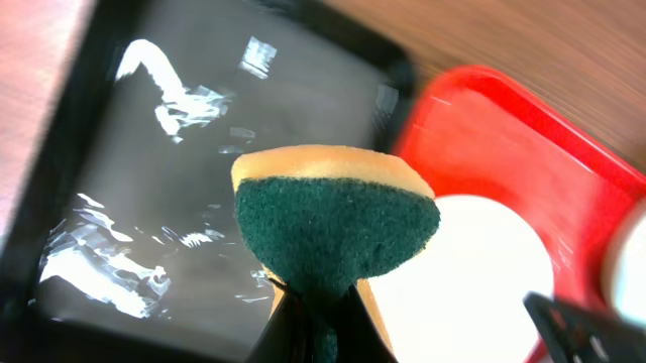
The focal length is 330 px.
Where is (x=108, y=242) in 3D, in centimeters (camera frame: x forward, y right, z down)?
(22.2, -14.7, 4.1)

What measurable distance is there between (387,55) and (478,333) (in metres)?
0.25

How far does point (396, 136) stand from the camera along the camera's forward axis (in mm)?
247

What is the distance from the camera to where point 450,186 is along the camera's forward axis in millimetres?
266

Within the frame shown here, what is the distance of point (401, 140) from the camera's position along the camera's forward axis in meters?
0.25

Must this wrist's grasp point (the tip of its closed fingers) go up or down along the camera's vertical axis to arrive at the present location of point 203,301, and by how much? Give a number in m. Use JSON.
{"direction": "down", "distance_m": 0.056}

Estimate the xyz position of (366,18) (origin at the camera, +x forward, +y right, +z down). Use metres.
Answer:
(0.229, 0.030, -0.115)

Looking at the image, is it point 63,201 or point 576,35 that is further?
point 576,35

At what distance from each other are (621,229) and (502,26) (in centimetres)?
22.7

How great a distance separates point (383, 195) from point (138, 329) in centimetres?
23.6

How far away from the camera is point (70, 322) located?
22.6 centimetres

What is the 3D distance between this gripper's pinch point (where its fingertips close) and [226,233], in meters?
0.16

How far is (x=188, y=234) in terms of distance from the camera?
0.760 ft

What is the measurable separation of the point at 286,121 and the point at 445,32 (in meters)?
0.14

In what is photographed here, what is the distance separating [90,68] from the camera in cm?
19.9

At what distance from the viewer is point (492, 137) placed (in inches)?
10.42

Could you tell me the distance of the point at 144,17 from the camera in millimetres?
201

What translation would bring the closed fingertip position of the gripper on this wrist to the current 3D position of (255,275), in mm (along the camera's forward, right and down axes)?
(152, -50, 37)

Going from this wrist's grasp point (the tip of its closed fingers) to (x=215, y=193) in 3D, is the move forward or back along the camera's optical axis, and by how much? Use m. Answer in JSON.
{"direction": "forward", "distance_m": 0.135}

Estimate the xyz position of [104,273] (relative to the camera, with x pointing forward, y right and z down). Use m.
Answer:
(0.225, -0.152, 0.063)

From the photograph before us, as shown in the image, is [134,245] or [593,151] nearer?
[134,245]

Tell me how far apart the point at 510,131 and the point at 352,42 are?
0.15 m

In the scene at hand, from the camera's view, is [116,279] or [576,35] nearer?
[116,279]

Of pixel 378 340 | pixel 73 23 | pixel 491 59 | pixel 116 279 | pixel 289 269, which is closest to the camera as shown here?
pixel 378 340

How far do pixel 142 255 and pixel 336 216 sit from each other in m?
0.20

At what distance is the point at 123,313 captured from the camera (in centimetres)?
23.3

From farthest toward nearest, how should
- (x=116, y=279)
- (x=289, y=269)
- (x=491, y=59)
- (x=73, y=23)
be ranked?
(x=491, y=59), (x=116, y=279), (x=73, y=23), (x=289, y=269)
